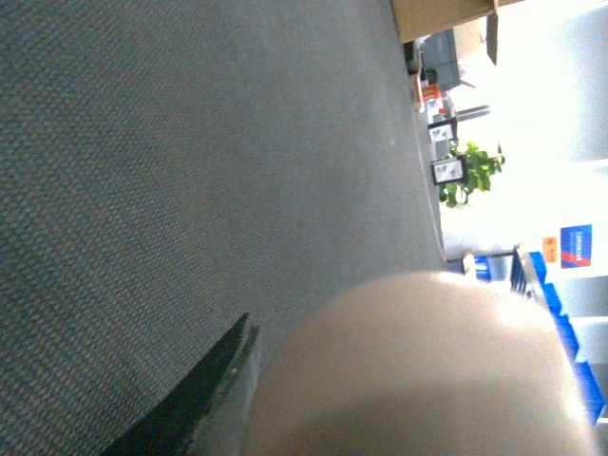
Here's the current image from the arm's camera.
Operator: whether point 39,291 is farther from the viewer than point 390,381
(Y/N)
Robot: Y
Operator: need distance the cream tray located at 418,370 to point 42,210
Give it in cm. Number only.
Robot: 9.2
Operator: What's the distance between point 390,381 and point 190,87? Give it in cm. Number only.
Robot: 14.1
